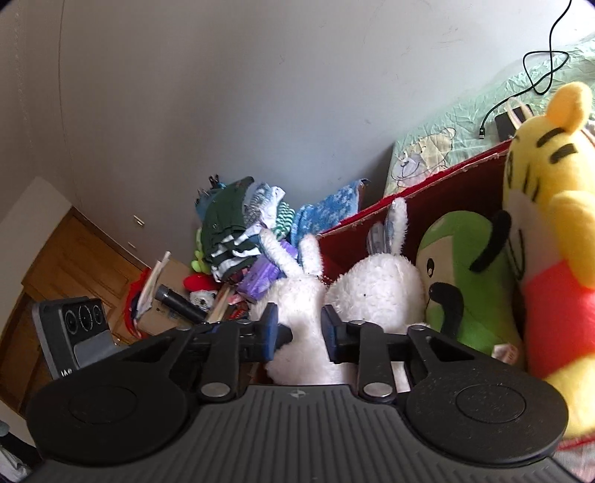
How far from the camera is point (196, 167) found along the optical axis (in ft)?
3.12

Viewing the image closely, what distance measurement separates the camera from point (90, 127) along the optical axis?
94.9 cm

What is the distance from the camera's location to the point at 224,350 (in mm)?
74

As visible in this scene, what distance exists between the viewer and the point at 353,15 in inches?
16.10

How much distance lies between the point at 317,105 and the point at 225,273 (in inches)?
19.90

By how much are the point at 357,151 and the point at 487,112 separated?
1.178 ft

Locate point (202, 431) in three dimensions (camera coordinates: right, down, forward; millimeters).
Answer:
(-19, 37, 43)

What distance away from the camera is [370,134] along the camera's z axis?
62.8cm

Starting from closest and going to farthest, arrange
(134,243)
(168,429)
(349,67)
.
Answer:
(168,429), (349,67), (134,243)

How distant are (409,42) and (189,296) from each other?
3.585 feet

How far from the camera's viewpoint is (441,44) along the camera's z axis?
390 millimetres

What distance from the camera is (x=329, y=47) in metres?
0.48

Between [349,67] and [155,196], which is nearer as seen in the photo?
[349,67]

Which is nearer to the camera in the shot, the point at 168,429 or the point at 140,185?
the point at 168,429

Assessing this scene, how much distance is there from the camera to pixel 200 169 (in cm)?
95.0

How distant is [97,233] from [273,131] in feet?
7.18

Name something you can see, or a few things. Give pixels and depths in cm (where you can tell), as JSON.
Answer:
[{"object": "wooden door", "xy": [74, 256], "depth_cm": 183.6}, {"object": "yellow tiger plush", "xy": [550, 222]}, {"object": "white plush rabbit", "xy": [297, 297], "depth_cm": 19.6}, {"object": "green plush", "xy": [468, 275], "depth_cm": 13.7}]

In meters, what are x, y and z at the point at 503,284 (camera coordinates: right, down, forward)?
(0.116, 0.025, 0.126)
